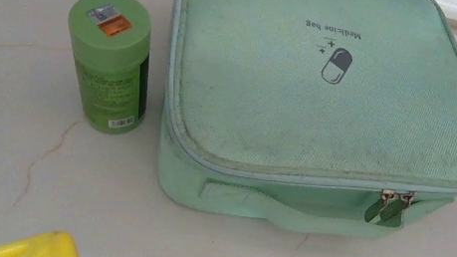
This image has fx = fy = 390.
Question: If the gripper swept sideways toward the green canister, which of its sides, left or right, would the gripper reach first, as seen from the camera?
Answer: Right

Question: Is the green canister most distant from the left or right edge of the photo?
Answer: Right

